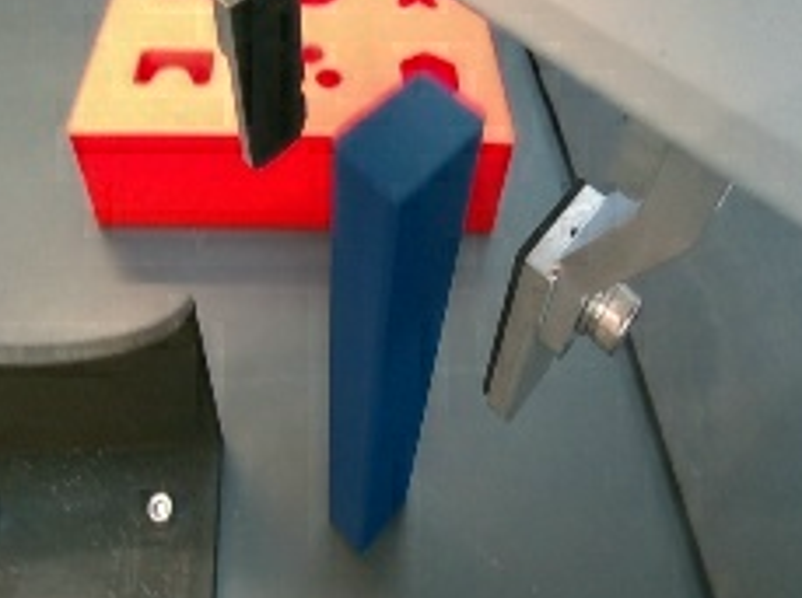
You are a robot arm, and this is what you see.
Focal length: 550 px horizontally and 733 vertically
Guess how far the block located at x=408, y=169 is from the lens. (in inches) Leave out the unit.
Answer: 4.6
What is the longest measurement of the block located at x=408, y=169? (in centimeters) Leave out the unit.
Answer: 14.4
